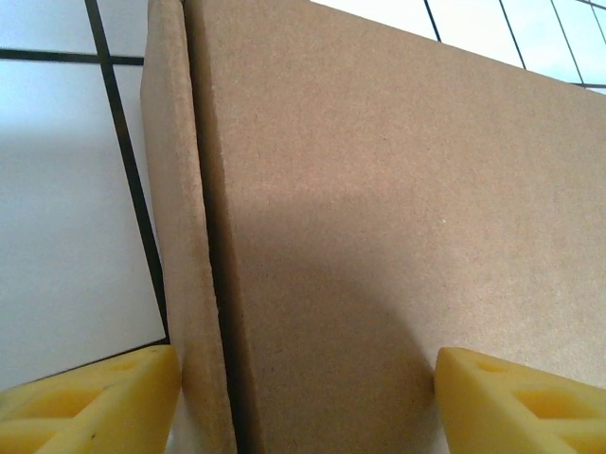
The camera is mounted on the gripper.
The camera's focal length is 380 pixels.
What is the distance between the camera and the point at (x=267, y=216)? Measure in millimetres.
81 millimetres.
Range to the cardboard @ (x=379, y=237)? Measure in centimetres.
9.6 centimetres.
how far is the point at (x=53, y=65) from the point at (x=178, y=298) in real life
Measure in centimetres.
9.2 centimetres.
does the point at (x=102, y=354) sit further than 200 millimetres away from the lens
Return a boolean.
False
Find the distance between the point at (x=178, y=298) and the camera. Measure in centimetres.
9.3 centimetres.
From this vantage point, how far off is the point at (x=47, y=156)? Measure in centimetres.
11.5 centimetres.
